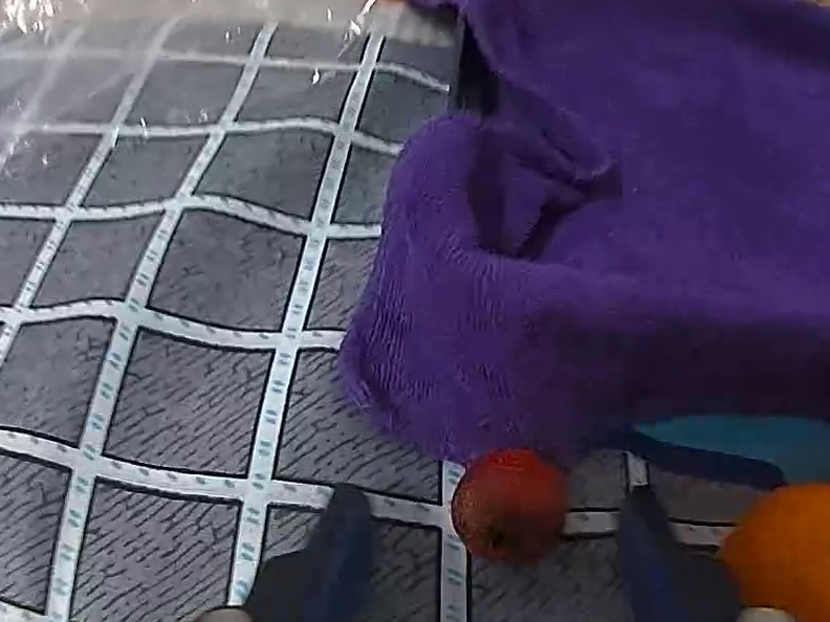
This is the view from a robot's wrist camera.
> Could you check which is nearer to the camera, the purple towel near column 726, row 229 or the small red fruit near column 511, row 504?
The small red fruit.
